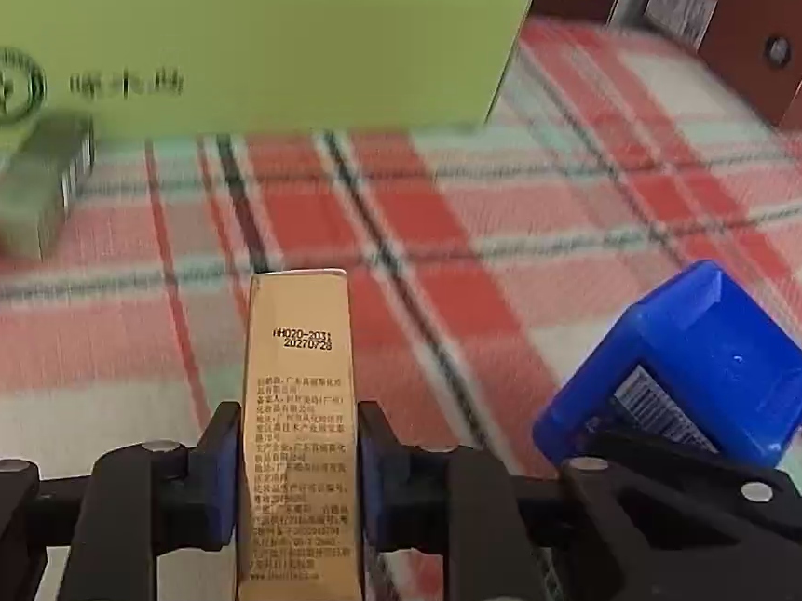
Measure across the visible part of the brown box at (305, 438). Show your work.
True span: about 2.1 cm
Edge pixels: (243, 438), (356, 438)
Span in the image = 356 - 243 = 113 px
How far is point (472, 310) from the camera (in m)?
0.250
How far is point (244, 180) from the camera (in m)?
0.279
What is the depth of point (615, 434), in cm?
15.0
